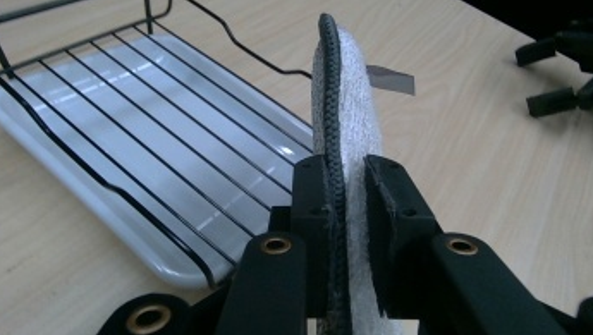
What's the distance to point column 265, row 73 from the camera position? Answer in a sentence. Point column 265, row 73 lies at roughly 33.6 cm from the camera.
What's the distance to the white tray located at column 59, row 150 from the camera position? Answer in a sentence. The white tray located at column 59, row 150 lies at roughly 21.6 cm from the camera.
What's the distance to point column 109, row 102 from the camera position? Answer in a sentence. Point column 109, row 102 lies at roughly 26.4 cm from the camera.
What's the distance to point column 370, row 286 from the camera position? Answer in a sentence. Point column 370, row 286 lies at roughly 9.1 cm from the camera.
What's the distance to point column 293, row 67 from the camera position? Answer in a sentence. Point column 293, row 67 lies at roughly 34.9 cm from the camera.
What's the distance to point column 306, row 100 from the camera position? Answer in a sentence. Point column 306, row 100 lies at roughly 32.4 cm from the camera.
